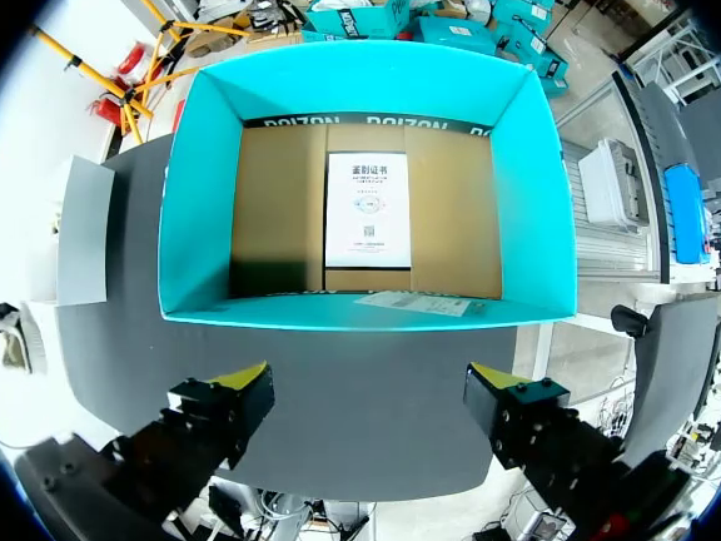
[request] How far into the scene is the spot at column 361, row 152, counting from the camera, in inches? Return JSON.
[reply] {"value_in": 13.7}
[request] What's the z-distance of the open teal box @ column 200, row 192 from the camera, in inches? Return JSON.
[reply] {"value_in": 10.3}
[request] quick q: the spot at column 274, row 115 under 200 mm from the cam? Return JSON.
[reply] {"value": false}
